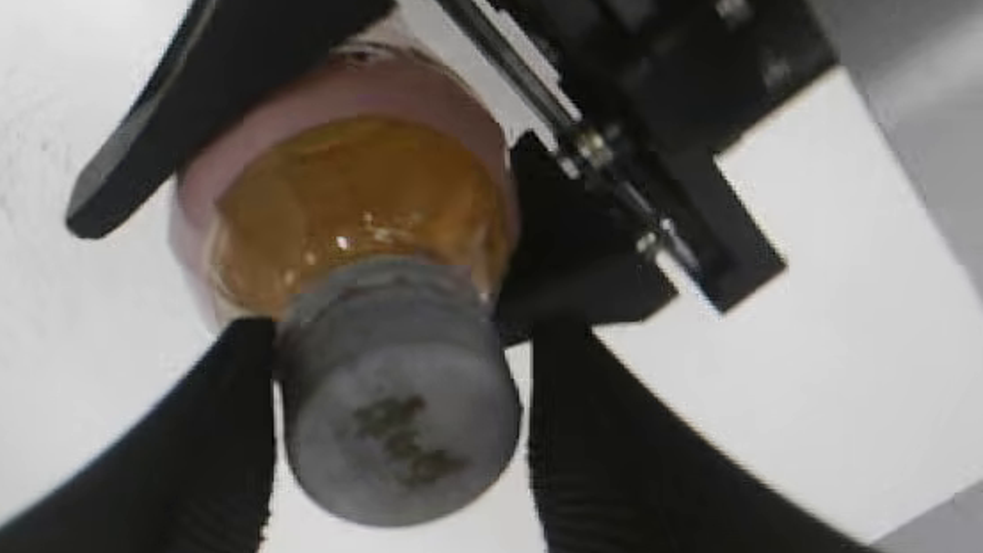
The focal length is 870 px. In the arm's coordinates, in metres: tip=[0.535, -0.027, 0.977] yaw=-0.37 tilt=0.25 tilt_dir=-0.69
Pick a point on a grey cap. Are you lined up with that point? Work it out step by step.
Grey cap: at (400, 424)
Where the gripper would land: (409, 386)
Error right in the image ≈ -0.006 m
Error up in the image ≈ 0.012 m (measured in the arm's xy plane; from this camera angle, the point appears below the landing spot)
Image right, in the arm's axes = (cos(yaw), sin(yaw)) = (cos(-0.37), sin(-0.37)) = (0.932, -0.362)
Image up, in the arm's axes = (-sin(yaw), cos(yaw)) = (0.362, 0.932)
Move = error right × image right + error up × image up = -0.006 × (0.932, -0.362) + 0.012 × (0.362, 0.932) = (-0.001, 0.013) m
Target = tip + move = (0.535, -0.027) + (-0.001, 0.013) = (0.534, -0.014) m
Length of the move = √((-0.001)² + 0.013²) = 0.013 m
Lined up (within 0.02 m)? 0.013 < 0.02, so yes
